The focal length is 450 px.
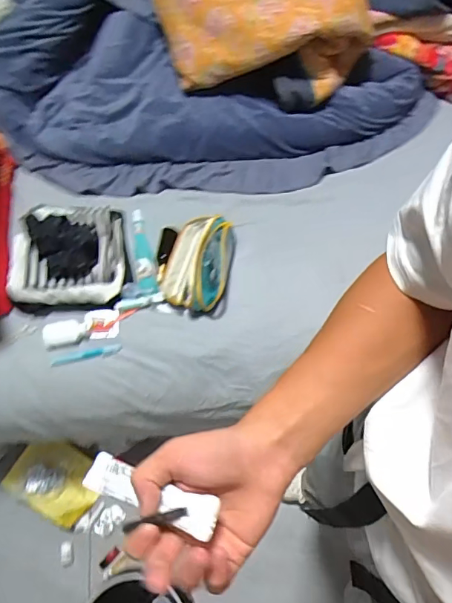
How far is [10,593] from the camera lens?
124.0cm

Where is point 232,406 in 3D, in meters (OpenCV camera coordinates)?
(0.015, 0.239, 1.031)

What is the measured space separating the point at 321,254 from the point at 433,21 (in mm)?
755

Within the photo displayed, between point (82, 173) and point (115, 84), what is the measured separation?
0.270 meters

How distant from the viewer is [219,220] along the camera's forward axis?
1058 mm

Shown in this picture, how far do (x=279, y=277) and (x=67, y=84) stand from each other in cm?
80.4

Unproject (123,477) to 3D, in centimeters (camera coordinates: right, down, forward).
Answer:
(-8.3, 14.3, 36.9)

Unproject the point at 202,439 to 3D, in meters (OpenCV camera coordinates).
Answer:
(-0.018, 0.104, 0.341)

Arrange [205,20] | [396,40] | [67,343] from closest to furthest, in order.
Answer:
[67,343]
[205,20]
[396,40]

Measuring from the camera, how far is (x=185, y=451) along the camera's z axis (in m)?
0.336

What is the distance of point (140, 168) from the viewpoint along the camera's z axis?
119.1 cm

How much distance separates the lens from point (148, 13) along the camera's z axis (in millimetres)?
1245

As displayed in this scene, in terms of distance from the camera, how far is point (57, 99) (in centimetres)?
127.6

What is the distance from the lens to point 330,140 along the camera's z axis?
1210 millimetres

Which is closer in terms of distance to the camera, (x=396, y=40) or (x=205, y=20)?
(x=205, y=20)

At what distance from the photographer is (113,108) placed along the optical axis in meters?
1.212

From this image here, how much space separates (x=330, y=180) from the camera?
117.9 centimetres

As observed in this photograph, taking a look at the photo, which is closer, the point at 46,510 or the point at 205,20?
the point at 205,20

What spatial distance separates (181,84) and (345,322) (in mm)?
1013

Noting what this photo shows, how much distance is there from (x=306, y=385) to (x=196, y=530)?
0.136 meters

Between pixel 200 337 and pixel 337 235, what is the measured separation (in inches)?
17.37

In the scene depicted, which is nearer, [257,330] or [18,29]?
[257,330]

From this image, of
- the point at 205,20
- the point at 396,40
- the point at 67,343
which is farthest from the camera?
the point at 396,40
